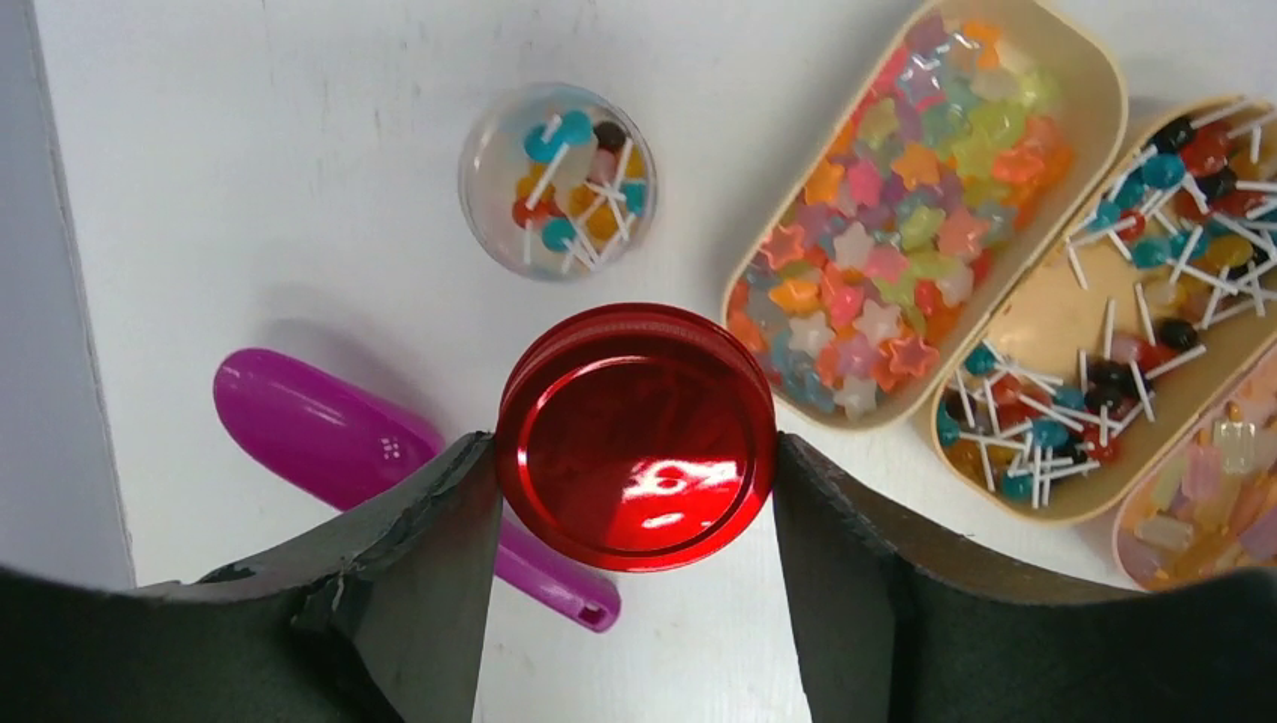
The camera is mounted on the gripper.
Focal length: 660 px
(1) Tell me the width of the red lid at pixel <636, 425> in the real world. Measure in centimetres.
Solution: 6.0 centimetres
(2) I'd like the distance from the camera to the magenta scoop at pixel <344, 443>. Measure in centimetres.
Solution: 32.4 centimetres
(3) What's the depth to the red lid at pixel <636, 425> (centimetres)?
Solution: 14.0 centimetres
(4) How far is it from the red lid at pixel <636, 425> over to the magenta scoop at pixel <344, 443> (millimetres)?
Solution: 238 millimetres
